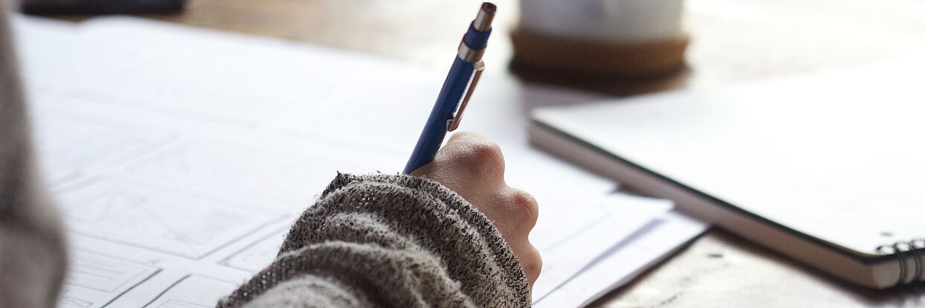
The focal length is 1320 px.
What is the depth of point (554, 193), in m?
0.832
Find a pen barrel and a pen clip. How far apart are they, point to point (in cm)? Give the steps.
Pen barrel: at (442, 114), depth ≈ 66.0 cm
Pen clip: at (465, 98), depth ≈ 66.2 cm
Difference across the image ≈ 1.5 cm
Depth difference = 66.2 − 66.0 = 0.2 cm
Distance = √(difference across the image² + depth difference²) = √(1.5² + 0.2²) = 1.5 cm
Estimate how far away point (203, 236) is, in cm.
76.6
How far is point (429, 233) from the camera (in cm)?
59.8
